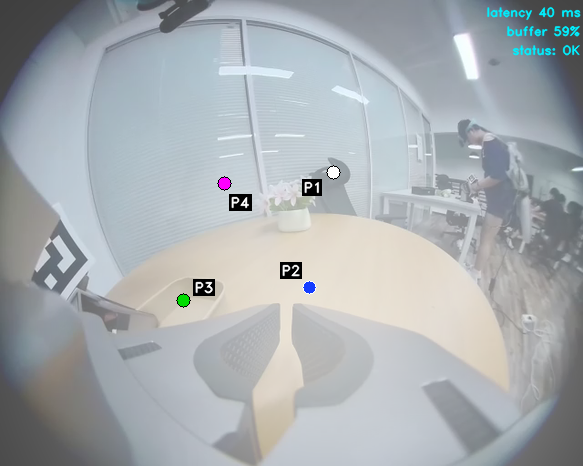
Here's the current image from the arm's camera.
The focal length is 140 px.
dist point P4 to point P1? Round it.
approximately 25 in
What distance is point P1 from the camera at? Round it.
approximately 30 in
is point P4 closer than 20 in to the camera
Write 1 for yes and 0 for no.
0
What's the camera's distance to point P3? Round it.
approximately 8 in
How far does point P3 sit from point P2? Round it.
approximately 9 in
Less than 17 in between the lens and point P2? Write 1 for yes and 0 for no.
1
